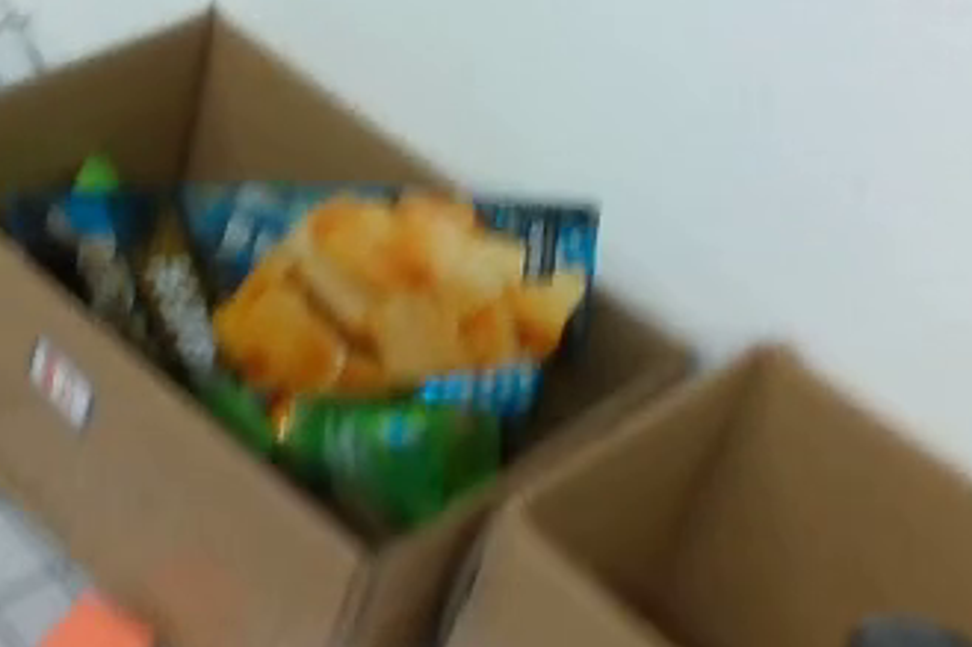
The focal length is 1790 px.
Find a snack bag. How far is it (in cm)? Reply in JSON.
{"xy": [421, 293], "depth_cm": 70.8}
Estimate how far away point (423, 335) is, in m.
0.720
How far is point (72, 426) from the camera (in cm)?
74.5
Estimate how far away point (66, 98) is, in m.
0.861
